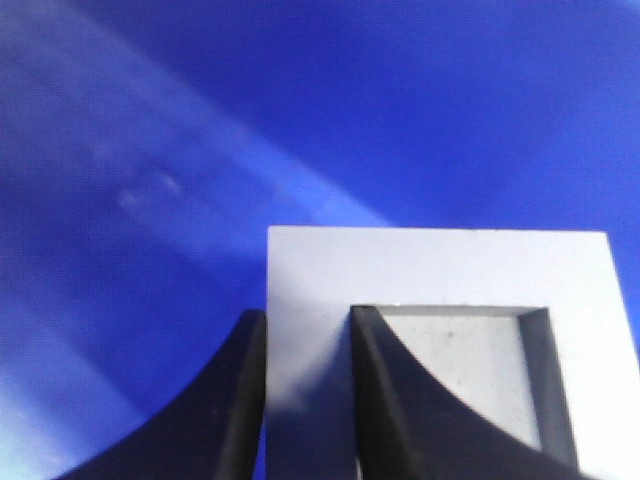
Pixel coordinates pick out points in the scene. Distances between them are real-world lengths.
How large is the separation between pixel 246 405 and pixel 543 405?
85 mm

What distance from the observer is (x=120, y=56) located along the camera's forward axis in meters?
0.332

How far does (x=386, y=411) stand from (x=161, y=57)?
31.2cm

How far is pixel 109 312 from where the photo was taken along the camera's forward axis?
24.8 cm

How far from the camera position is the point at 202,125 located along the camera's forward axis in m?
0.313

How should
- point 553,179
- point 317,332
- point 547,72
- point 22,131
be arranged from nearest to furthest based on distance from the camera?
point 317,332 → point 547,72 → point 553,179 → point 22,131

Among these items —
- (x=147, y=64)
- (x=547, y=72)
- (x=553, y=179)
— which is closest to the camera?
(x=547, y=72)

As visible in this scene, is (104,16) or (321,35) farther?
(104,16)

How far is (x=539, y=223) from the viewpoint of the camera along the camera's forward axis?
0.243 metres

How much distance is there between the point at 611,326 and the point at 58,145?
0.286 meters

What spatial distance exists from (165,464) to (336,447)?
2.40 inches

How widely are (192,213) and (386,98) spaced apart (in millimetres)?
124

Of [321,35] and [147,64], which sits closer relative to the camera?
[321,35]

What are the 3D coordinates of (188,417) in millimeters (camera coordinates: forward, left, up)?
(73, 18, -29)

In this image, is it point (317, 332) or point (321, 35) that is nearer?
point (317, 332)

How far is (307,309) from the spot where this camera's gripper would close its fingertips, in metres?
0.009

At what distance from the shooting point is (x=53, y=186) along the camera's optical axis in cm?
27.8

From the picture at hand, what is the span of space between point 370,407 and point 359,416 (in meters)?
0.012

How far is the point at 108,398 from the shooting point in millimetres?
228

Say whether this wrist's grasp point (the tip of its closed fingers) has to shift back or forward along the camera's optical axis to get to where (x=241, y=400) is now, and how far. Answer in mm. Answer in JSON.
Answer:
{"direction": "back", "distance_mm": 40}

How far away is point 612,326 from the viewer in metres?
0.131

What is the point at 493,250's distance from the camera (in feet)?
0.454

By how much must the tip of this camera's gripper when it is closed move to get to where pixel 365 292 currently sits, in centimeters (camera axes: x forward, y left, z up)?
(0.9, -1.5, 1.1)

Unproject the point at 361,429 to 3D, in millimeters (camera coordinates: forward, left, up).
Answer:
(87, -9, -37)

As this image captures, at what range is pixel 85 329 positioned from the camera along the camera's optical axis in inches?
9.54

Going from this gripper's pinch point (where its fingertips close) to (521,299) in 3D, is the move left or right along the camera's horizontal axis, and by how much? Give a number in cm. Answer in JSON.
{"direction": "right", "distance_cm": 5.6}

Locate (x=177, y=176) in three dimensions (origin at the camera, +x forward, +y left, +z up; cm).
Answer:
(29.3, 7.7, 2.5)
